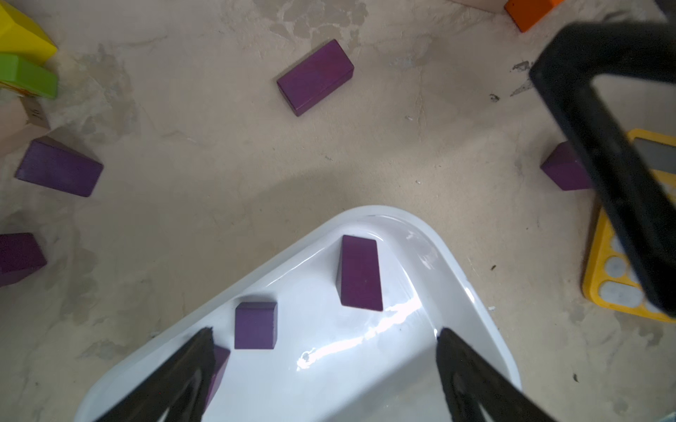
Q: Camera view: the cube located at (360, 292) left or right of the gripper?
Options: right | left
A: right
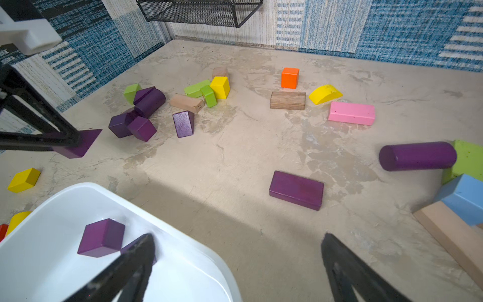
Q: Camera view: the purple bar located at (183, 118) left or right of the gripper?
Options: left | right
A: left
